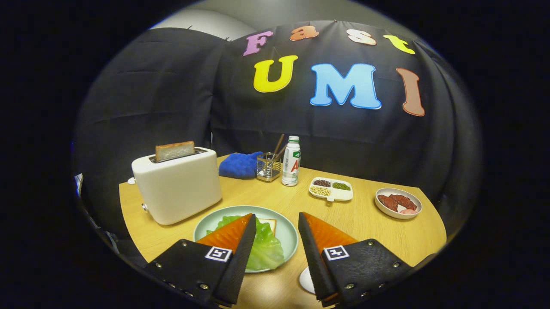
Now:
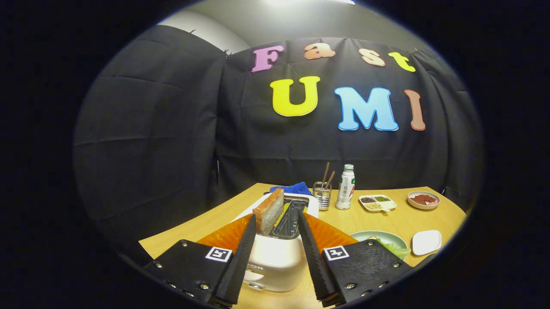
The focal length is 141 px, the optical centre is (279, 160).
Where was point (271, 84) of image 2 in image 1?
[255, 65]
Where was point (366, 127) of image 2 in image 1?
[340, 103]
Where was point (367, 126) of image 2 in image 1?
[341, 102]
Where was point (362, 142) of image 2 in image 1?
[334, 119]
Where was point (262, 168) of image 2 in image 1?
[240, 139]
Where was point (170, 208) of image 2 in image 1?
hidden
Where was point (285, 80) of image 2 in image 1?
[267, 60]
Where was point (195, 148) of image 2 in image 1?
[190, 121]
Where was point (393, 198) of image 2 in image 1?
[355, 189]
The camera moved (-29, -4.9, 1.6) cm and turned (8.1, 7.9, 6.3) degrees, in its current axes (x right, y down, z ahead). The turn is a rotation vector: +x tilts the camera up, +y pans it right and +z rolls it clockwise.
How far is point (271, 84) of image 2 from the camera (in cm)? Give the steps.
Match in image 1: (255, 65)
Lens distortion: too large to triangulate
Depth by eye: about 79.1 cm
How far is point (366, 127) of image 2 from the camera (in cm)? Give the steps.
Match in image 1: (340, 103)
Lens distortion: too large to triangulate
Depth by eye: about 63.8 cm
